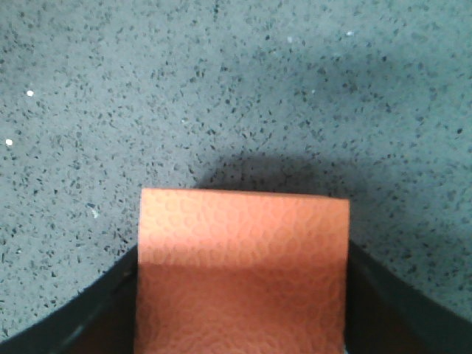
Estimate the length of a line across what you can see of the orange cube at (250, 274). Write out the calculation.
True size ≈ 5.4 cm
Opposite edges: (138, 270), (345, 278)
Apparent size = sqrt((345 - 138)^2 + (278 - 270)^2) = 207 px
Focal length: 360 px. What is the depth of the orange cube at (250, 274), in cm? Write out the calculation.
Depth = focal length * true size / apparent size = 360 * 5.4 / 207 = 9.4 cm
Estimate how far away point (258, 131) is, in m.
0.17
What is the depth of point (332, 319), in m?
0.09
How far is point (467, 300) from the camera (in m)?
0.15
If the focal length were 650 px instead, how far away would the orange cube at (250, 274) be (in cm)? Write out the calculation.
Depth = focal length * true size / apparent size = 650 * 5.4 / 207 = 17.0 cm
